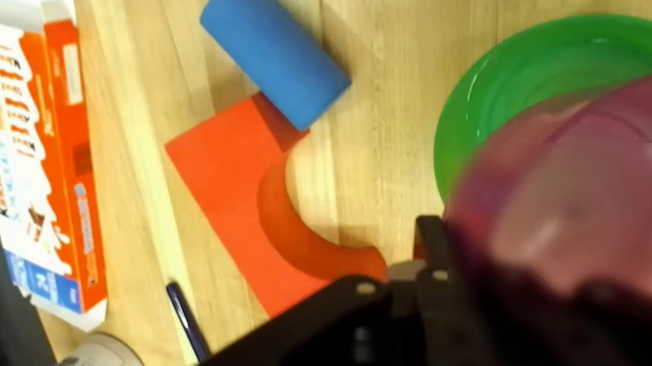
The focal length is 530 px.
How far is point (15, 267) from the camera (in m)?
0.470
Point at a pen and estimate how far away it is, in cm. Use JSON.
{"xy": [183, 312], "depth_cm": 43.9}
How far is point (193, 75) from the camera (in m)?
0.339
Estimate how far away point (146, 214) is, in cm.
41.5
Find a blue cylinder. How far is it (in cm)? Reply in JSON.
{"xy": [247, 22], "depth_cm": 26.8}
